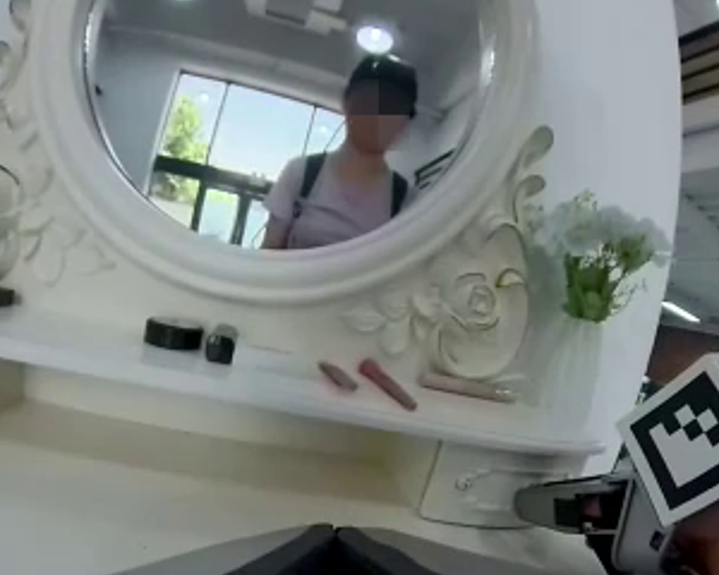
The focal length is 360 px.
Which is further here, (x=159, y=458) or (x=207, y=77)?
(x=207, y=77)

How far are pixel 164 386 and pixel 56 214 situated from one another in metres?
0.217

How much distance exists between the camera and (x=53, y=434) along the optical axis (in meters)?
0.222

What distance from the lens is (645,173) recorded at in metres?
0.506

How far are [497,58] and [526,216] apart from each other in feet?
0.625

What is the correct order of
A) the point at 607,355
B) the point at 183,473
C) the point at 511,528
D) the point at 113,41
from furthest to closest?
the point at 607,355, the point at 113,41, the point at 511,528, the point at 183,473

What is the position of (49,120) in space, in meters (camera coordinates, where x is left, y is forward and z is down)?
(0.274, 0.257, -0.164)

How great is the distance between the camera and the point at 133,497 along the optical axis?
7.45 inches

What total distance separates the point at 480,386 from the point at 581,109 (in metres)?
0.393

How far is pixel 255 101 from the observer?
1.126ft

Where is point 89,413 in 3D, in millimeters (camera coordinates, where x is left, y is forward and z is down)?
(256, 275, 112)

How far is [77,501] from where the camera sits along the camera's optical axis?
164mm

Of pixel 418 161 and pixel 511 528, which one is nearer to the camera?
pixel 511 528

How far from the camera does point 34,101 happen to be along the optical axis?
25.1cm

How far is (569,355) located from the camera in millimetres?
401

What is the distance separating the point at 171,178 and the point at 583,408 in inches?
20.35

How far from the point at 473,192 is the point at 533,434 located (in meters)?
0.241

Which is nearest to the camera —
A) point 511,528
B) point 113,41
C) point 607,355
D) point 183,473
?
point 183,473

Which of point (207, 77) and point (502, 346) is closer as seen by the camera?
point (207, 77)

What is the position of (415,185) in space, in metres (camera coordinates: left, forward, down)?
(-0.057, 0.370, -0.104)

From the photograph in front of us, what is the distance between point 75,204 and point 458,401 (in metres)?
0.411

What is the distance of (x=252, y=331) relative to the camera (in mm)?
332

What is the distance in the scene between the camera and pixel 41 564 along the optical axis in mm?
108
